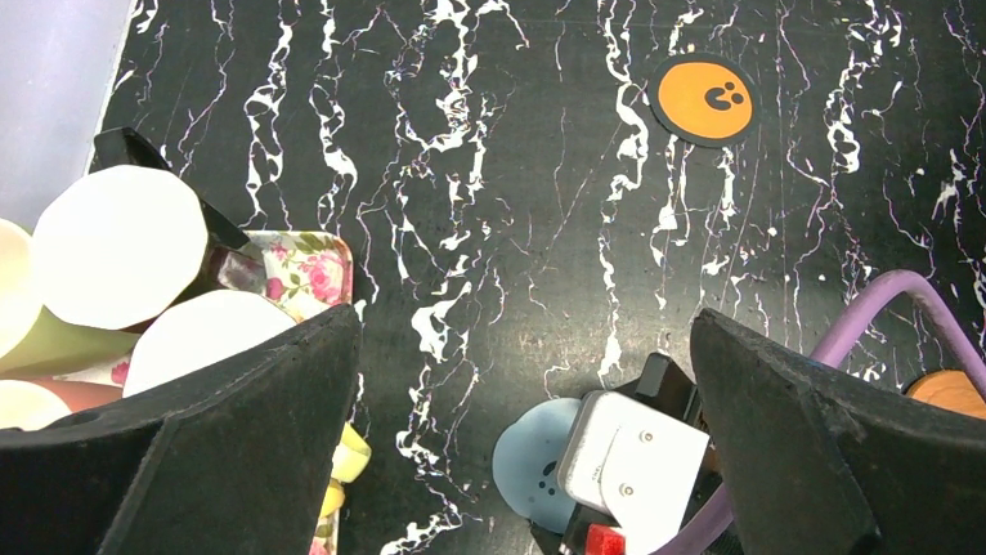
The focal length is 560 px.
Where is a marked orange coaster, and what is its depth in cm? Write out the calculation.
Location: (704, 101)
Edges: (656, 72), (753, 126)
Size in pixels = sqrt((753 - 656)^2 + (126 - 72)^2) = 111 px
Real size: about 8.7 cm
Distance from the camera = focal length * real size / size in pixels = 560 * 8.7 / 111 = 43.9 cm
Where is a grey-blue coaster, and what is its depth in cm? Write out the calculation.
Location: (529, 446)
Edges: (532, 520), (537, 406)
Size in pixels = sqrt((537 - 532)^2 + (520 - 406)^2) = 114 px
Real size: about 7.2 cm
Distance from the camera = focal length * real size / size in pixels = 560 * 7.2 / 114 = 35.4 cm
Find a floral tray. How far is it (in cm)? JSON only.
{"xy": [305, 255], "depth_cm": 38.8}
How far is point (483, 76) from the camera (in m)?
0.432
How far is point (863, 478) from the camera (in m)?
0.073
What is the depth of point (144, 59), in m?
0.419
